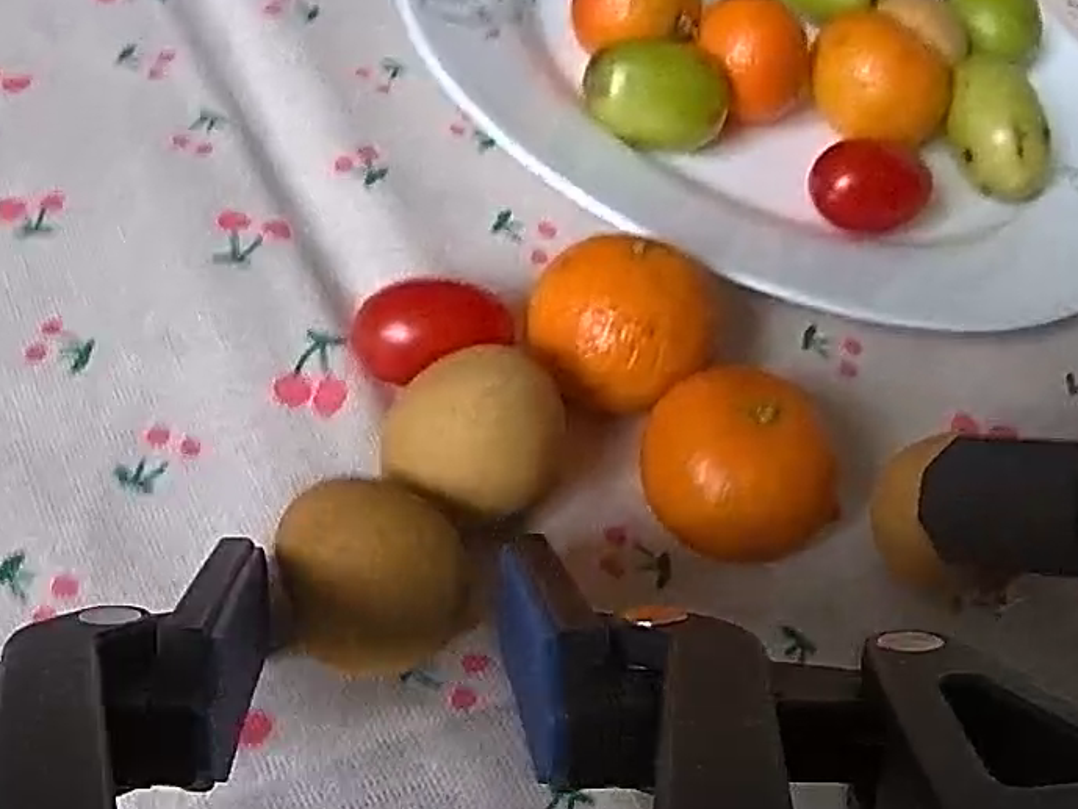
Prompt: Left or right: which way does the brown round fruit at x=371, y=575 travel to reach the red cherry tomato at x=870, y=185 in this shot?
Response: right

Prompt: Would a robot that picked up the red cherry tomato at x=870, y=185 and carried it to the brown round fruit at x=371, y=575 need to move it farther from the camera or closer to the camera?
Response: closer

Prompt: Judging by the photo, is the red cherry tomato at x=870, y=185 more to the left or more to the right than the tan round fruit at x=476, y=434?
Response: right

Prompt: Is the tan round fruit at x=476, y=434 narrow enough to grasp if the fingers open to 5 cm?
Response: yes

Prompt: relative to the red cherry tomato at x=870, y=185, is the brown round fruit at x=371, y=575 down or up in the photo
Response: down

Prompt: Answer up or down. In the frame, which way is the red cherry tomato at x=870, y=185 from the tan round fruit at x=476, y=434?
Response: up

